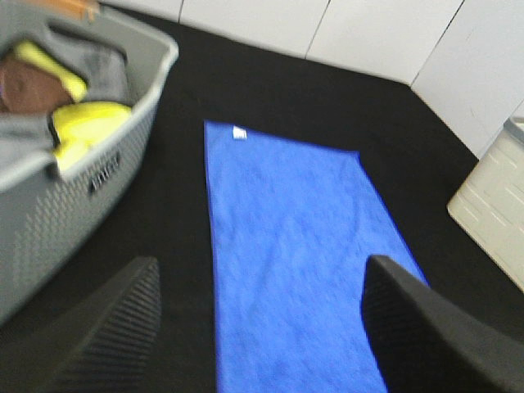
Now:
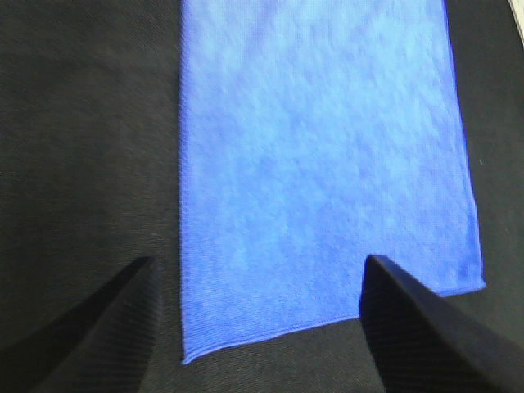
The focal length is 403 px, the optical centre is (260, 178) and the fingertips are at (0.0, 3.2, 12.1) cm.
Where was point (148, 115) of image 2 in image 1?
[194, 339]
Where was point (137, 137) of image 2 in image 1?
[188, 354]
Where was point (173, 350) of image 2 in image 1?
out of view
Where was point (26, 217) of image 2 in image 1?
out of view
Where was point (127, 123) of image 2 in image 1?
[181, 346]
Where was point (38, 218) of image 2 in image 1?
out of view
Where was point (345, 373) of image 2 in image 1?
out of view
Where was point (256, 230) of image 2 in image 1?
out of view
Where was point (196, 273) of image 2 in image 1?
out of view
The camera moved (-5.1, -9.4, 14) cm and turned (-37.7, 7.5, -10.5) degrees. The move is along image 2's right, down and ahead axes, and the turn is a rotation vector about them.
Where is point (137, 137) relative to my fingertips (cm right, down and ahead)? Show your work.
In image 1: (188, 354)
Lens distortion: small
Without the rotation = (188, 354) rotated by (37.7, -7.5, 10.5) degrees = (129, 58)
Shift in y = 58 - 137 = -79 px
Pixels from centre = 58 - 178 = -120 px
Depth = (focal length × move down - pixels from centre × move ahead) / shift = (403 × (-9.4) - (-120) × 14) / (-79) = (-3788.2 - (-1680)) / (-79) = -2108.2 / (-79) = 26.7 cm
Right of the camera = (x - centre x) × depth / focal length = (137 - 260) × 26.7 / 403 = -8.1 cm
Down from the camera = (y - centre y) × depth / focal length = (137 - 178) × 26.7 / 403 = -2.7 cm
Offset = (right, down, depth) - fingertips = (-8.1, -2.7, 26.7) - (0.0, 3.2, 12.1) = (-8.1, -5.9, 14.6) cm
Between the fingers? no
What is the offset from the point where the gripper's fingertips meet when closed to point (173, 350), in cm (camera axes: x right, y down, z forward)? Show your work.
In image 1: out of view, so can't triangulate
Estimated depth ≈ 24.8 cm
Right of the camera = (x - centre x) × depth / focal length = (173 - 260) × 24.8 / 403 = -5.4 cm
Down from the camera = (y - centre y) × depth / focal length = (350 - 178) × 24.8 / 403 = 10.6 cm
Offset = (right, down, depth) - fingertips = (-5.4, 10.6, 24.8) - (0.0, 3.2, 12.1) = (-5.4, 7.4, 12.7) cm
Between the fingers? no
